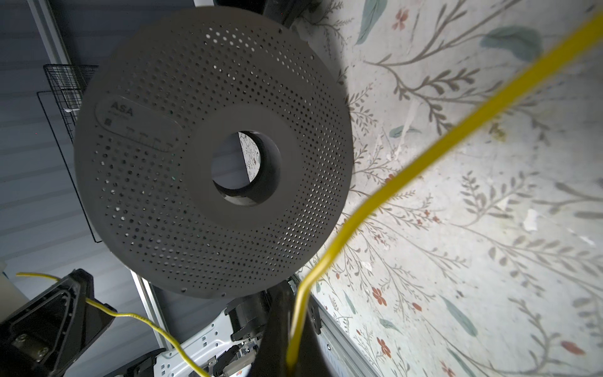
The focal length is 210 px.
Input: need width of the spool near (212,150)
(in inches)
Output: roughly 7.7 inches
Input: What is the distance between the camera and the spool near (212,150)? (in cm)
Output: roughly 15.0 centimeters
